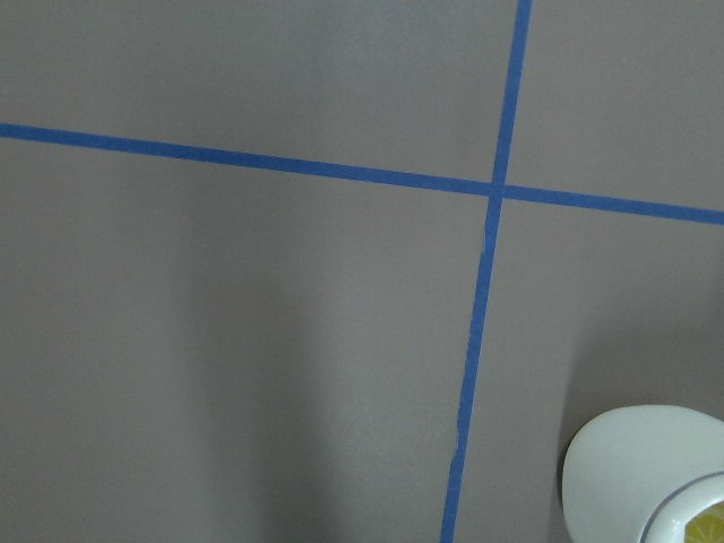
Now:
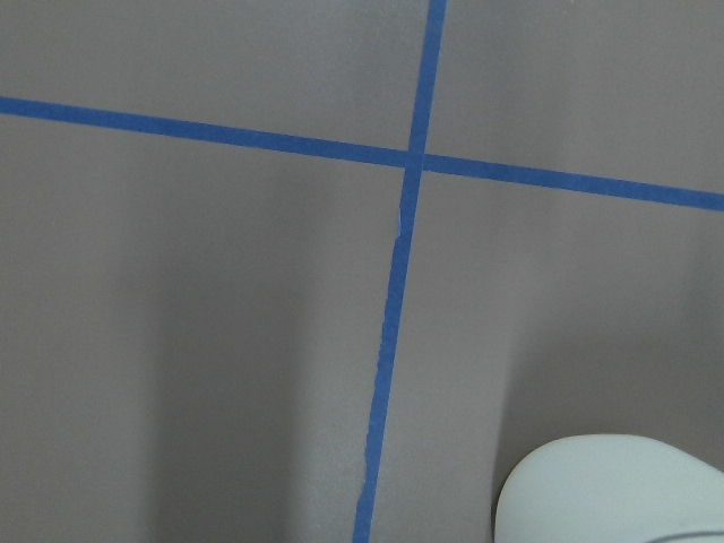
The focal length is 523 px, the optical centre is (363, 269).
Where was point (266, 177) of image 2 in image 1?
[376, 205]
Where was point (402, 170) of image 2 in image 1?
[485, 198]
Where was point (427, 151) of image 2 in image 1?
[507, 182]
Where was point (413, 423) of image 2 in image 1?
[495, 400]
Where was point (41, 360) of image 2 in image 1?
[196, 355]
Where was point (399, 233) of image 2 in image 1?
[484, 248]
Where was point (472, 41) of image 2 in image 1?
[542, 93]
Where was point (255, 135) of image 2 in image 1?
[367, 171]
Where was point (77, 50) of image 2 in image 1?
[222, 104]
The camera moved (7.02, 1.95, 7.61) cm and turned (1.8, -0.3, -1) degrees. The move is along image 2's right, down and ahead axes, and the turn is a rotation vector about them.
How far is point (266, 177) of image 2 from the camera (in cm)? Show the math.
Same point in image 1: (376, 205)
Lens distortion: small
With the camera's turn undone = (376, 205) rotated by (-1.8, 0.3, 1) degrees = (380, 222)
Parallax in x = 380 − 266 = 114 px
Pixels from centre = 380 − 363 = 17 px
Depth = (focal length × move right − pixels from centre × move ahead) ÷ parallax = (523 × 7.02 − 17 × 7.61) ÷ 114 = (3671.46 − 129.37) ÷ 114 = 3542.09 ÷ 114 = 31.1 cm
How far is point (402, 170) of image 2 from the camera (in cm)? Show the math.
Same point in image 1: (485, 198)
Lens distortion: small
With the camera's turn undone = (485, 198) rotated by (-1.8, 0.3, 1) degrees = (489, 217)
Parallax in x = 489 − 402 = 87 px
Pixels from centre = 489 − 363 = 126 px
Depth = (focal length × move right − pixels from centre × move ahead) ÷ parallax = (523 × 7.02 − 126 × 7.61) ÷ 87 = (3671.46 − 958.86) ÷ 87 = 2712.6 ÷ 87 = 31.2 cm
